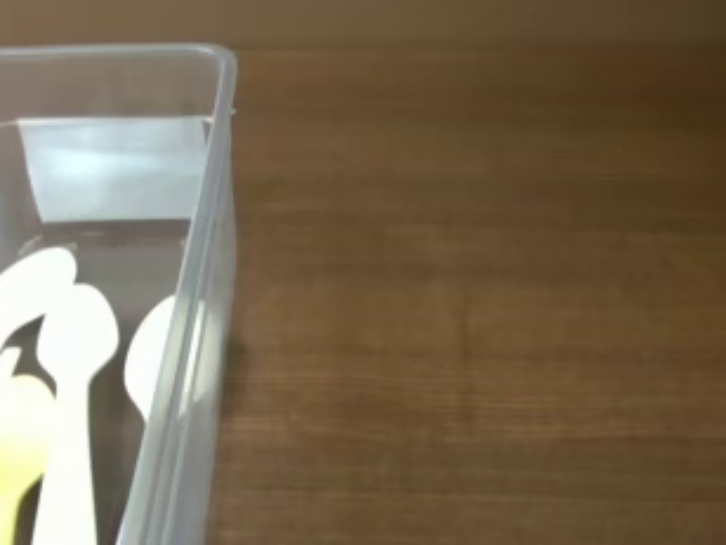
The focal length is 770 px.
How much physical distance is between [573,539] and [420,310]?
130 millimetres

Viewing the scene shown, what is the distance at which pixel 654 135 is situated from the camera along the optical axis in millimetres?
490

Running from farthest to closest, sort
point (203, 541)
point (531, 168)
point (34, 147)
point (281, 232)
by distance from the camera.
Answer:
point (531, 168), point (281, 232), point (34, 147), point (203, 541)

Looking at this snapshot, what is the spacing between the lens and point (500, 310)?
35.7 cm

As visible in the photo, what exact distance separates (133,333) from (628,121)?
1.132ft

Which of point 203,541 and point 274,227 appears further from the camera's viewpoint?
point 274,227

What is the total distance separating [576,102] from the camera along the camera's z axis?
52.5cm

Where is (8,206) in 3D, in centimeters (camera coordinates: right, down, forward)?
(-17.8, -3.3, 38.6)

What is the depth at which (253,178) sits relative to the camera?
44.8cm

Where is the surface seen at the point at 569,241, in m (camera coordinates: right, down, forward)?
(0.107, -0.015, 0.400)

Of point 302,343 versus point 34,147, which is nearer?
point 302,343

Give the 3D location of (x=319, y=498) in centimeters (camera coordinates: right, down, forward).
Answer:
(-1.6, 8.3, 27.4)

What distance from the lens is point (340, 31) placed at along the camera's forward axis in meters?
0.59

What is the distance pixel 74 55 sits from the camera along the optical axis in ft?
1.13

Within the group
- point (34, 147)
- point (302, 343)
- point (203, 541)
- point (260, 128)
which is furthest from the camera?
point (260, 128)

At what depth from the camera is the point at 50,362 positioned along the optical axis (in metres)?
0.31

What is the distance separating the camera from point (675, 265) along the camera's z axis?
386 mm

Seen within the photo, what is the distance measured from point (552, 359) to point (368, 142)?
0.21 meters

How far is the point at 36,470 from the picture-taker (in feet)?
0.90

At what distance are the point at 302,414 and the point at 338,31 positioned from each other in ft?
1.23

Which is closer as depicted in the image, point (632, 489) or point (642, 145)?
point (632, 489)

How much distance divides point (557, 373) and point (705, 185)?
190mm

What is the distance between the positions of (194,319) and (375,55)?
410mm
